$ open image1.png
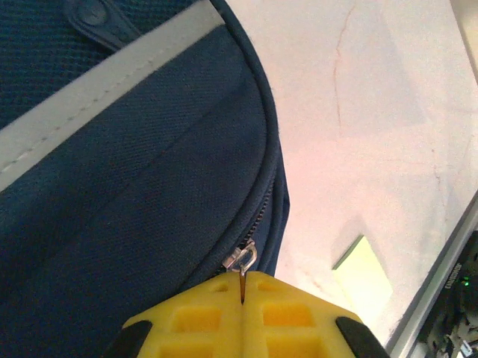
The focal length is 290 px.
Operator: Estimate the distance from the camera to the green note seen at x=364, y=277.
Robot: 29.2 centimeters
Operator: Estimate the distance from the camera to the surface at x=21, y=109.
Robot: 7.7 centimeters
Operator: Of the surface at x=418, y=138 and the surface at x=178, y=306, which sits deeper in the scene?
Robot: the surface at x=418, y=138
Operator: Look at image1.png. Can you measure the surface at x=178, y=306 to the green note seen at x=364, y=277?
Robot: 27.1 centimeters
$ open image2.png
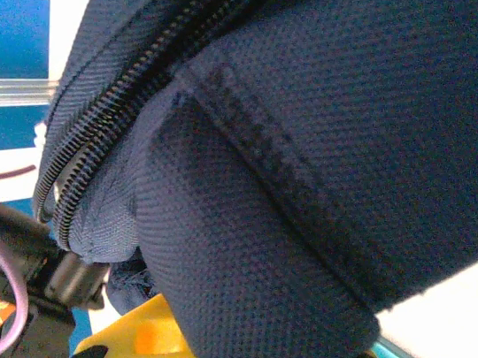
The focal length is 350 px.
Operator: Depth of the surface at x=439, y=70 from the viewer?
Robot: 4.7 centimeters
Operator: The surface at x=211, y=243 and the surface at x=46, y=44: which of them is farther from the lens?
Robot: the surface at x=46, y=44
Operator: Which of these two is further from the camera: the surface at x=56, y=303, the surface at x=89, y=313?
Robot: the surface at x=89, y=313
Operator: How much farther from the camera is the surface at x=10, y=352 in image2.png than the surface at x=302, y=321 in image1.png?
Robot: 19.5 centimeters
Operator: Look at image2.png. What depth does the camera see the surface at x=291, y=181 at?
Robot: 5.2 centimeters
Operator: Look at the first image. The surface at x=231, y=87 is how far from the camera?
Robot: 9.1 centimeters
